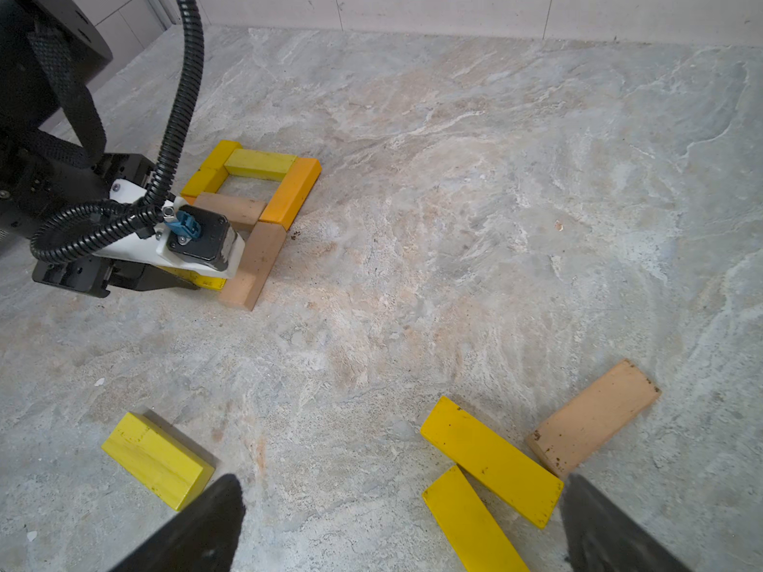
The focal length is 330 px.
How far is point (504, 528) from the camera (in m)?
0.209
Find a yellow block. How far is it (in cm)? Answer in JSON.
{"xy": [466, 441], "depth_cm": 22.2}
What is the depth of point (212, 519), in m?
0.079
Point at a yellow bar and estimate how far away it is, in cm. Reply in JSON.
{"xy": [489, 556], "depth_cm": 19.3}
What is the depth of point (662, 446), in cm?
21.6
